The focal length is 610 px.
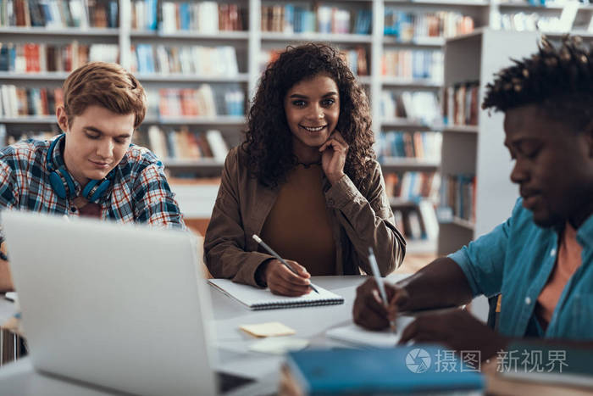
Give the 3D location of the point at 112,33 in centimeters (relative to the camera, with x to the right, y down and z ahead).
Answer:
(-144, -129, 479)

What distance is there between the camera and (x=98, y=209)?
1.65 m

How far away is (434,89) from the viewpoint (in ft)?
17.9

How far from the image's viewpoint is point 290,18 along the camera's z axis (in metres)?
5.04

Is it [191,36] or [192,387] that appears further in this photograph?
[191,36]

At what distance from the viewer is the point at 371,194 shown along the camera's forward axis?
1.87m

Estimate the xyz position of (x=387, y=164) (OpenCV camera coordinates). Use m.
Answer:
(0.81, -0.30, 5.46)

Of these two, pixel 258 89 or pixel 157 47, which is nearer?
pixel 258 89

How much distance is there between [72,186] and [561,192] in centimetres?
119

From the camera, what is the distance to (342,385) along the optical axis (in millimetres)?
604

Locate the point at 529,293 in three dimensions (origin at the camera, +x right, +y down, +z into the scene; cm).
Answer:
(45, 19, 119)

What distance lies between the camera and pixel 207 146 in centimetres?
499

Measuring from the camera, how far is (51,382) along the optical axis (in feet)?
3.04

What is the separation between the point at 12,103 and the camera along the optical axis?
4.72m

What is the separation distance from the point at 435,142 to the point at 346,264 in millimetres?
3703

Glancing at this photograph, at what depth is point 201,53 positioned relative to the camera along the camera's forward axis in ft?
16.0

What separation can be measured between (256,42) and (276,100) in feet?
10.5

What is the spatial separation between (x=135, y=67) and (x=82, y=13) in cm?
55

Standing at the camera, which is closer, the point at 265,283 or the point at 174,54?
the point at 265,283

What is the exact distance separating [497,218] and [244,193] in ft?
6.83

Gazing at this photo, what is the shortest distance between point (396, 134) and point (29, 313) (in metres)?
4.61

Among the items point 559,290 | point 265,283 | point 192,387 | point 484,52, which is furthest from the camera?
point 484,52

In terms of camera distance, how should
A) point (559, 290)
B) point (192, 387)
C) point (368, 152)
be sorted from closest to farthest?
point (192, 387) < point (559, 290) < point (368, 152)
